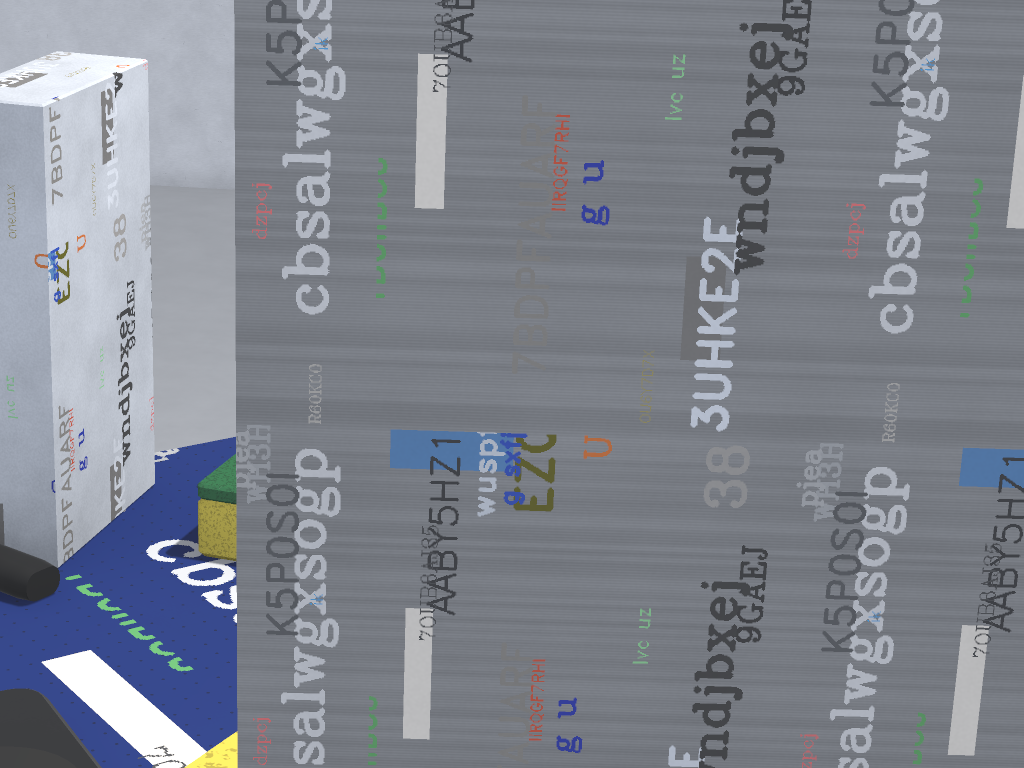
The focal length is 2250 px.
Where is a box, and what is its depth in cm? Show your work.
Position in the image: (74, 299)
Edges: (77, 53), (77, 550)
Span in pixels = 550 - 53 = 497 px
Physical span ≈ 18.6 cm
Depth = focal length * physical span / span in pixels = 2250 * 18.6 / 497 = 84.2 cm
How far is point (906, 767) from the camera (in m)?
0.447
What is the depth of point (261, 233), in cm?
41.1
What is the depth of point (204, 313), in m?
3.480
